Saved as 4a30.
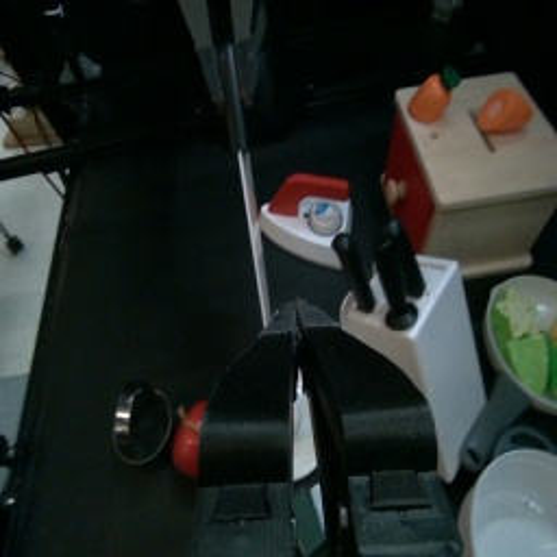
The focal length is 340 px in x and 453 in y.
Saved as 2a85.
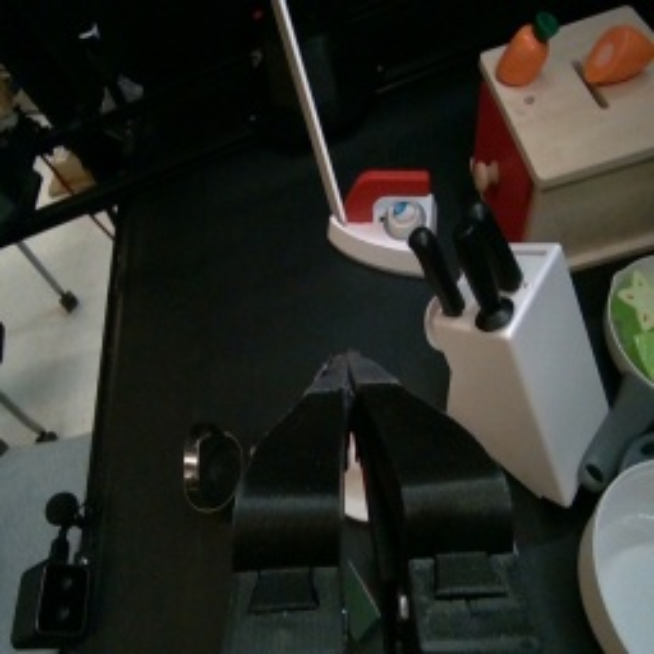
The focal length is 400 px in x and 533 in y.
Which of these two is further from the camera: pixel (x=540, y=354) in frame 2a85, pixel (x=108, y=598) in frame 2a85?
pixel (x=108, y=598) in frame 2a85
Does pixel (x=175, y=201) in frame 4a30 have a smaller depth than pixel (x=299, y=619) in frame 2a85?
no
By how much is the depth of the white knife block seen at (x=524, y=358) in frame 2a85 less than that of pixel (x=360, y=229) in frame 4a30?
8.4 inches
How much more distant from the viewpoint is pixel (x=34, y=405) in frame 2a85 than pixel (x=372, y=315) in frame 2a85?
34.0 inches
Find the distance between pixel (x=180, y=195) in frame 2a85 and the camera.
24.3 inches
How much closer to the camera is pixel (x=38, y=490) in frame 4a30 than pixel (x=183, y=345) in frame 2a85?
5.2 inches
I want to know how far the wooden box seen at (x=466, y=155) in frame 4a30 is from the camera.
14.6 inches
